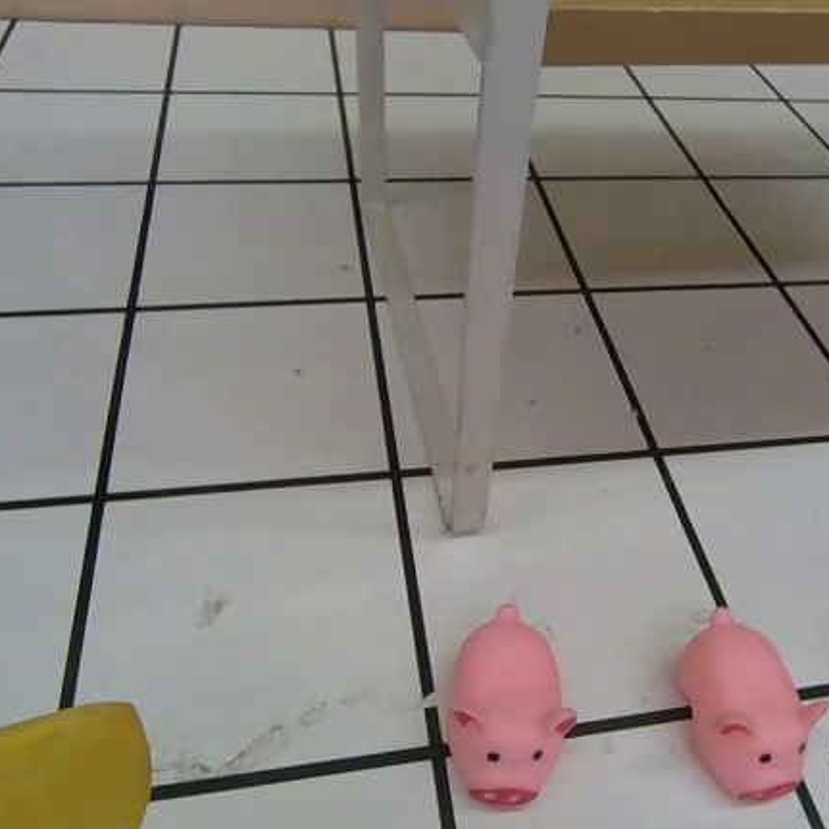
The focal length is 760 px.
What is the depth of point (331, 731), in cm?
21.1
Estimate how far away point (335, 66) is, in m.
0.484
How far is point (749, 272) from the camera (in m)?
0.378
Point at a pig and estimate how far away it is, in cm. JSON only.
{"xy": [504, 731], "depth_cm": 19.1}
